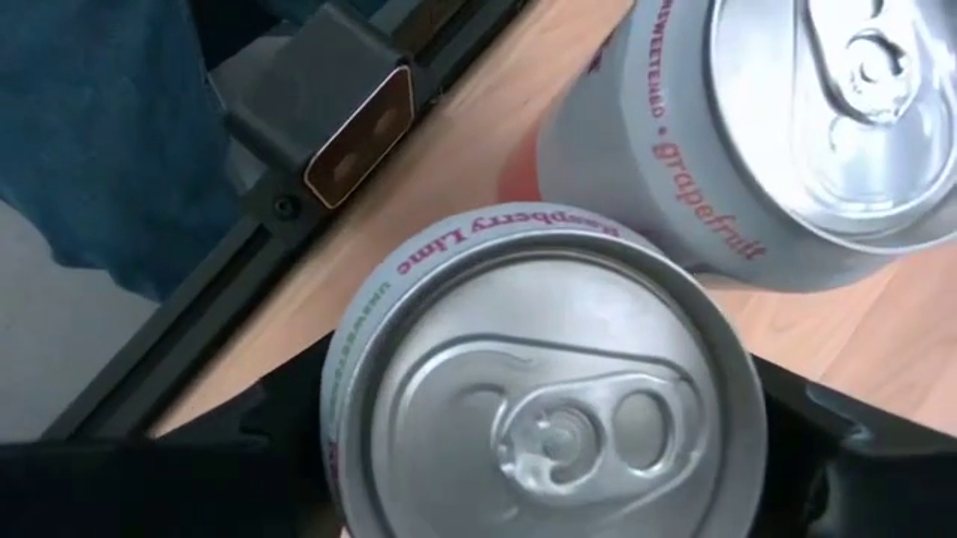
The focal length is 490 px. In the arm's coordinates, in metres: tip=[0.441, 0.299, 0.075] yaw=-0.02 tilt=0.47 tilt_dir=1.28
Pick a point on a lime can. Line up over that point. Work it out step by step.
Lime can: at (539, 389)
Where the gripper would land: (521, 353)
Offset right in the picture ≈ -0.009 m, after correcting for the viewing angle (in raw pixels, the point is right of the landing spot)
Offset up in the picture ≈ -0.001 m
Picture right, in the arm's axes = (cos(yaw), sin(yaw)) = (cos(-0.02), sin(-0.02)) = (1.000, -0.020)
Picture up, in the arm's axes = (-sin(yaw), cos(yaw)) = (0.020, 1.000)
Move = offset right × picture right + offset up × picture up = -0.009 × (1.000, -0.020) + (-0.001) × (0.020, 1.000) = (-0.009, -0.001) m
Goal = tip + move = (0.441, 0.299) + (-0.009, -0.001) = (0.432, 0.298) m
Distance to move = √((-0.009)² + (-0.001)²) = 0.009 m
Lined up before moving (within 0.02 m)? 0.009 < 0.02, so yes
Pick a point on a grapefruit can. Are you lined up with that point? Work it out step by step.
Grapefruit can: at (793, 120)
Where the gripper would land: (521, 353)
Offset right in the picture ≈ 0.029 m
Offset up in the picture ≈ 0.037 m
Picture right, in the arm's axes = (cos(yaw), sin(yaw)) = (cos(-0.02), sin(-0.02)) = (1.000, -0.020)
Picture up, in the arm's axes = (-sin(yaw), cos(yaw)) = (0.020, 1.000)
Move = offset right × picture right + offset up × picture up = 0.029 × (1.000, -0.020) + 0.037 × (0.020, 1.000) = (0.030, 0.036) m
Goal = tip + move = (0.441, 0.299) + (0.030, 0.036) = (0.471, 0.335) m
Distance to move = √(0.030² + 0.036²) = 0.047 m
Lined up (within 0.02 m)? 0.047 ≥ 0.02, so no
